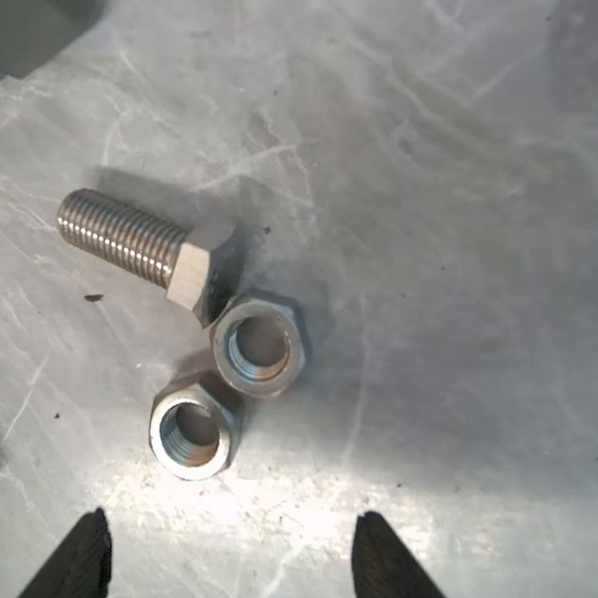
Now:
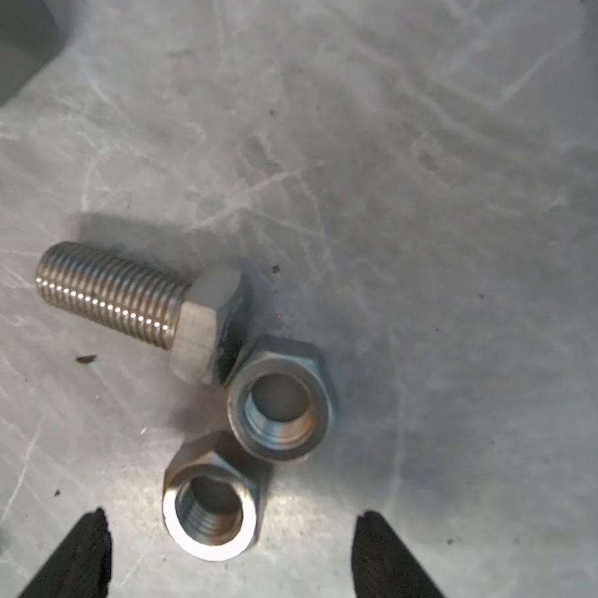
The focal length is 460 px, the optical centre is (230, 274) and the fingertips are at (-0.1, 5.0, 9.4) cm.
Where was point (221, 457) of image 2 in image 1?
[203, 388]
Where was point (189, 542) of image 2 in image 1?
[169, 461]
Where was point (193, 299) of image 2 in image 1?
[191, 242]
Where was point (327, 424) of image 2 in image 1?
[299, 369]
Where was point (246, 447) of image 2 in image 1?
[226, 379]
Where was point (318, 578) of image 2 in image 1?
[281, 509]
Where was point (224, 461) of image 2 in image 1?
[205, 392]
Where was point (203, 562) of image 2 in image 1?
[181, 485]
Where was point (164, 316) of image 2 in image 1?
[165, 258]
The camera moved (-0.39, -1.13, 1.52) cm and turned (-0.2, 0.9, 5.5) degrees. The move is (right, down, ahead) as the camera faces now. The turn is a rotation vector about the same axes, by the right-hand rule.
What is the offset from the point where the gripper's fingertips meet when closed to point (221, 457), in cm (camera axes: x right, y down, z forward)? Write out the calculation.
Match in image 1: (203, 388)
Lens distortion: small
With the camera's turn undone = (203, 388) rotated by (0.2, -0.9, -5.5) degrees = (207, 389)
Parallax in y = 389 − 457 = -68 px
Pixels from centre = 389 − 274 = 115 px
Depth = (focal length × move down − pixels from centre × move ahead) / parallax = (460 × (-1.13) − 115 × 1.52) / (-68) = (-519.8 − 174.8) / (-68) = -694.6 / (-68) = 10.2 cm
Right of the camera ≈ -0.2 cm
Down from the camera ≈ 3.8 cm
Offset = (right, down, depth) − fingertips = (-0.2, 3.8, 10.2) − (-0.1, 5.0, 9.4) = (-0.1, -1.2, 0.8) cm
Is that point where the fingertips would close? maybe
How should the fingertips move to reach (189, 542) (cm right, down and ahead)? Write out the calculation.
Match in image 1: (169, 461)
Lens distortion: small
With the camera's turn undone = (169, 461) rotated by (0.2, -0.9, -5.5) degrees = (180, 465)
Parallax in y = 465 − 542 = -77 px
Pixels from centre = 465 − 274 = 191 px
Depth = (focal length × move down − pixels from centre × move ahead) / parallax = (460 × (-1.13) − 191 × 1.52) / (-77) = (-519.8 − 290.32) / (-77) = -810.12 / (-77) = 10.5 cm
Right of the camera ≈ -0.9 cm
Down from the camera ≈ 5.7 cm
Offset = (right, down, depth) − fingertips = (-0.9, 5.7, 10.5) − (-0.1, 5.0, 9.4) = (-0.8, 0.7, 1.1) cm
Is that point where the fingertips would close? maybe
